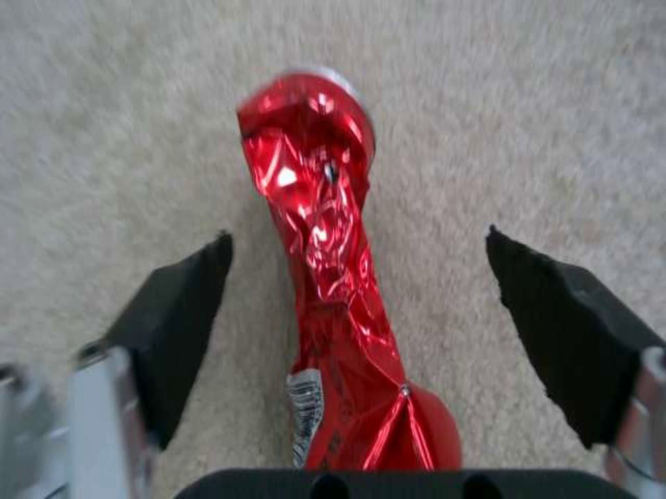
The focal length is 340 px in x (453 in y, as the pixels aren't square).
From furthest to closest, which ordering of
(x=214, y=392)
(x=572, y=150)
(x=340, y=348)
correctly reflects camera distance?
(x=572, y=150)
(x=214, y=392)
(x=340, y=348)

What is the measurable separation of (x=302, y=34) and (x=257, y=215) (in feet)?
0.28

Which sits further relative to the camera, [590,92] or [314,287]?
[590,92]

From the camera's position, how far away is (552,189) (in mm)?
168

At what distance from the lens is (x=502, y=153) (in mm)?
172

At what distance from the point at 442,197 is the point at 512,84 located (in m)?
0.07

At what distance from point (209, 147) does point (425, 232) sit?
10.7 cm

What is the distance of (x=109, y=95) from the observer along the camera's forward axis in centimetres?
16.5

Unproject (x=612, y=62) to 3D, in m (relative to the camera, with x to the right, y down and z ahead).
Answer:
(0.162, -0.082, 0.195)

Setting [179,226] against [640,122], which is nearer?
[179,226]

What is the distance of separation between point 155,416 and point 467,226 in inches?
5.46

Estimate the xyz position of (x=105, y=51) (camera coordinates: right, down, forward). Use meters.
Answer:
(-0.117, -0.077, 0.172)

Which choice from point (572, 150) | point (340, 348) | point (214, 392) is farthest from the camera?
point (572, 150)

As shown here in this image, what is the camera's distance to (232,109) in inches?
6.61

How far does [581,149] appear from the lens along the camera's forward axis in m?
0.18

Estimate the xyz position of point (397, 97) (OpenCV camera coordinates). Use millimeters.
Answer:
(34, -61, 178)

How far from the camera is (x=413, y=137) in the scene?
172mm

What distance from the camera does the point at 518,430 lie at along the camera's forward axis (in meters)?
0.14

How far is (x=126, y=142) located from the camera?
0.16 meters

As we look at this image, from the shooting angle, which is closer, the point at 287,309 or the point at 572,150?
the point at 287,309

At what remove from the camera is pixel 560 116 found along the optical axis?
18.1 centimetres

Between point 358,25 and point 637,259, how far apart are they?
16.7 centimetres

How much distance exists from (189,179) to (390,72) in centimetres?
11.1
